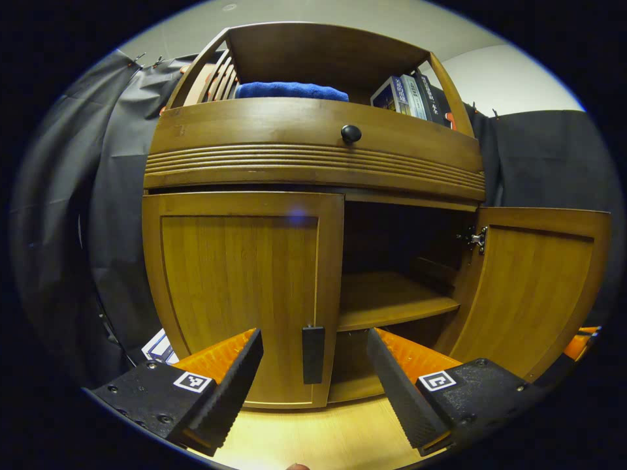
the printed box located at x=159, y=346/the black knob located at x=351, y=134 farther from lens:
The printed box.
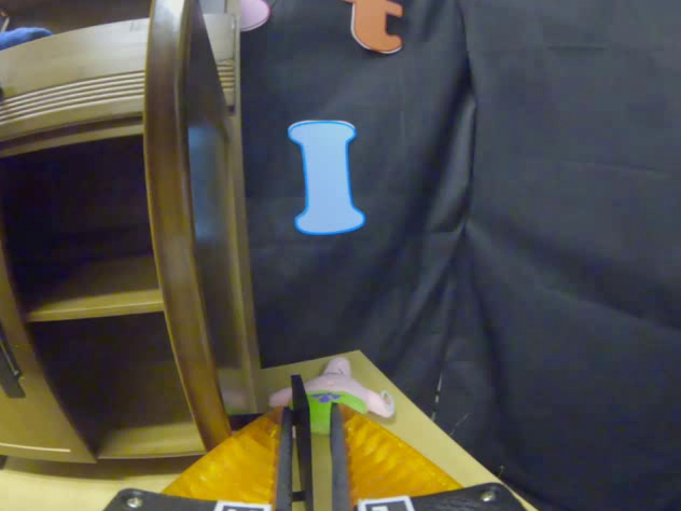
the point at x=171, y=290/the point at x=120, y=119 farther from lens:
The point at x=120, y=119.
